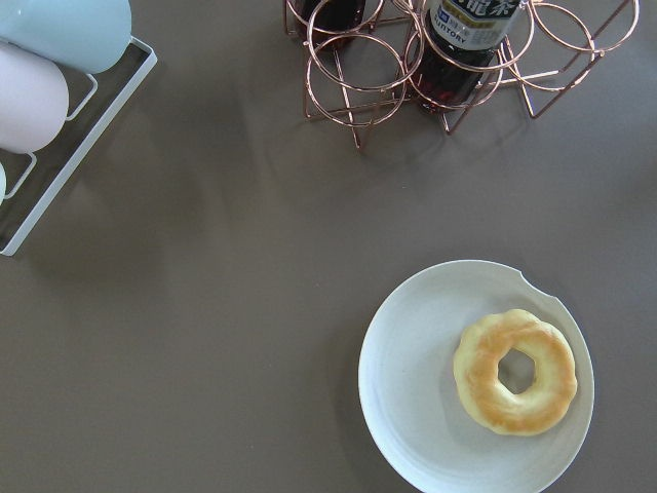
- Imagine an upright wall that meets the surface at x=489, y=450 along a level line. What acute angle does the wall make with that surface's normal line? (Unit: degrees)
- about 12°
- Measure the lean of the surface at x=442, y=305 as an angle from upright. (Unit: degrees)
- about 80°
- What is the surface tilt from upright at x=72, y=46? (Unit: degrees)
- about 2°
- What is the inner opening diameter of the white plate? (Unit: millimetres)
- about 191 millimeters
